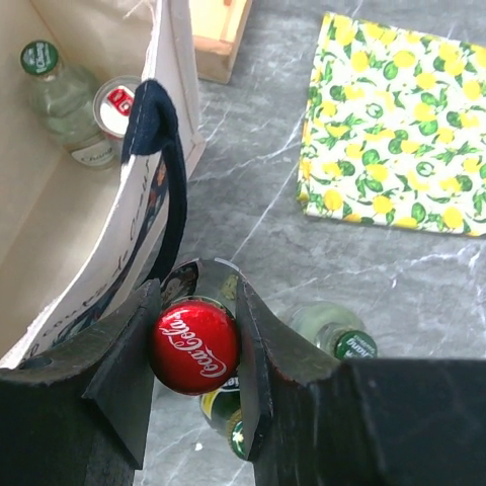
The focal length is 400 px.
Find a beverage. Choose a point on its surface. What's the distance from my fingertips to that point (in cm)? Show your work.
Where the fingertips would meet: pixel (197, 290), depth ≈ 14.9 cm
Beverage: pixel (63, 88), depth ≈ 30.0 cm
Ahead = object depth - fingertip depth = 30.0 - 14.9 = 15.1 cm
Right of the fingertips ≈ -10.7 cm
Down from the fingertips ≈ -13.4 cm
Distance = √(ahead² + right² + down²) = √(15.1² + (-10.7)² + (-13.4)²) = 22.8 cm
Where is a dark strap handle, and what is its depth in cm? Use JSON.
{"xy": [153, 132], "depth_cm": 18.5}
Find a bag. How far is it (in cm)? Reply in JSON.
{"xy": [6, 237], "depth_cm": 40.7}
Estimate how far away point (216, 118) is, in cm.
45.1
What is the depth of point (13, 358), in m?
0.182
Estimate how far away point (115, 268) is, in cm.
24.2
